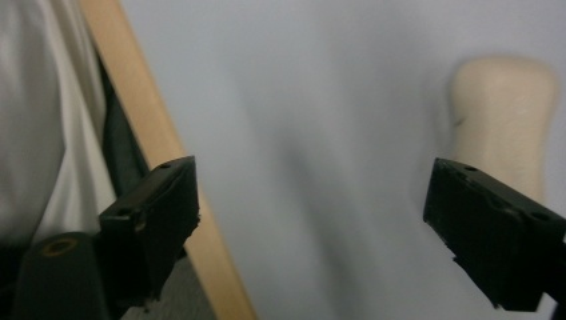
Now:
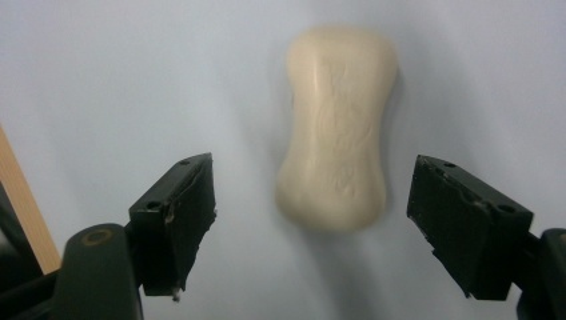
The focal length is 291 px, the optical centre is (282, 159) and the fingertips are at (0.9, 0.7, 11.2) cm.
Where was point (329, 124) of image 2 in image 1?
[506, 143]
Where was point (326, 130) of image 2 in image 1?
[503, 147]
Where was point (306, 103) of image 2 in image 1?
[482, 123]
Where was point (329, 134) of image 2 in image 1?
[505, 151]
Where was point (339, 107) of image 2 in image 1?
[515, 128]
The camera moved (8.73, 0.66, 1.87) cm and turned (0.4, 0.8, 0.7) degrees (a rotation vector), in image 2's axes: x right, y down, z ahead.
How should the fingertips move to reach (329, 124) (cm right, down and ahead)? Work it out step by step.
Match in image 1: (506, 143)
Lens distortion: small
Without the rotation = (506, 143) rotated by (-0.4, -0.8, -0.7) degrees = (499, 143)
Shift in x = 499 - 329 = 170 px
Pixels from centre = 499 - 282 = 217 px
Depth = (focal length · move right - pixels from centre · move ahead) / shift = (291 · 8.73 - 217 · 1.87) / 170 = (2540.43 - 405.79) / 170 = 2134.64 / 170 = 12.6 cm
Right of the camera = (x - centre x) · depth / focal length = (329 - 282) · 12.6 / 291 = 2.0 cm
Down from the camera = (y - centre y) · depth / focal length = (124 - 159) · 12.6 / 291 = -1.5 cm
Offset = (right, down, depth) - fingertips = (2.0, -1.5, 12.6) - (0.9, 0.7, 11.2) = (1.1, -2.2, 1.4) cm
If I closed now, would that point be between the fingertips? no
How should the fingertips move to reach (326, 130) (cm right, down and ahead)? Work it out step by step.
Match in image 1: (503, 147)
Lens distortion: small
Without the rotation = (503, 147) rotated by (-0.4, -0.8, -0.7) degrees = (496, 147)
Shift in x = 496 - 326 = 170 px
Pixels from centre = 496 - 282 = 214 px
Depth = (focal length · move right - pixels from centre · move ahead) / shift = (291 · 8.73 - 214 · 1.87) / 170 = (2540.43 - 400.18) / 170 = 2140.25 / 170 = 12.6 cm
Right of the camera = (x - centre x) · depth / focal length = (326 - 282) · 12.6 / 291 = 1.9 cm
Down from the camera = (y - centre y) · depth / focal length = (130 - 159) · 12.6 / 291 = -1.3 cm
Offset = (right, down, depth) - fingertips = (1.9, -1.3, 12.6) - (0.9, 0.7, 11.2) = (1.0, -2.0, 1.4) cm
If I closed now, would that point be between the fingertips? no
